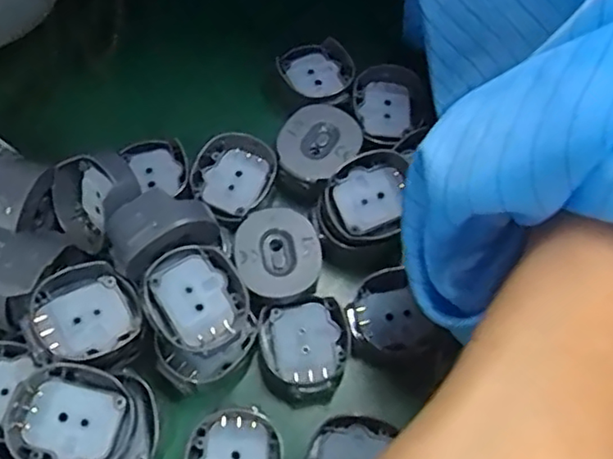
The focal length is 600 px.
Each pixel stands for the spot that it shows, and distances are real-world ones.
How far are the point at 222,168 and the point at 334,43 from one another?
0.196ft

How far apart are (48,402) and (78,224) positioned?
57 millimetres

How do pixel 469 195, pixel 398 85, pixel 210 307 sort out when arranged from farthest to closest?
pixel 398 85 > pixel 210 307 > pixel 469 195

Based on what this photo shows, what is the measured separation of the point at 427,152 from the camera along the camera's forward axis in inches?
4.57

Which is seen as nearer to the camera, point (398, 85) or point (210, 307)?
point (210, 307)

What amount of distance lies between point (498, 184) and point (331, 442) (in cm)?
9.3

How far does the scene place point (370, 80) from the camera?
211 millimetres

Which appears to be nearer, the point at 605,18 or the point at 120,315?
the point at 605,18

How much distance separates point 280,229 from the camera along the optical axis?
177 millimetres

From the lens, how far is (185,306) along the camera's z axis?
16.0cm

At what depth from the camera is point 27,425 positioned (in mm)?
144

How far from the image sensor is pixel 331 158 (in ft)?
0.619

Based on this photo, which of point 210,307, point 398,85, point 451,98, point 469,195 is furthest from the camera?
point 398,85

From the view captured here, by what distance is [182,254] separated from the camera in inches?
6.41

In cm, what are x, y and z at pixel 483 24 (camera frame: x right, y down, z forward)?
(4.8, -5.6, 16.5)

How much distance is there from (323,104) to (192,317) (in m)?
0.081

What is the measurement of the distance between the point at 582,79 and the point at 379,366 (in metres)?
0.102

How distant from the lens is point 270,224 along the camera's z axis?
17.7 centimetres

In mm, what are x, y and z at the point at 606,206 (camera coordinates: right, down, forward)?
(49, -4, 98)

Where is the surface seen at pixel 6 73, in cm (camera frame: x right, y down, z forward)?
(-10.4, -5.4, 20.9)

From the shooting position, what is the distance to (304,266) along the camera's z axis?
0.173m

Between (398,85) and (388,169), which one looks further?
(398,85)
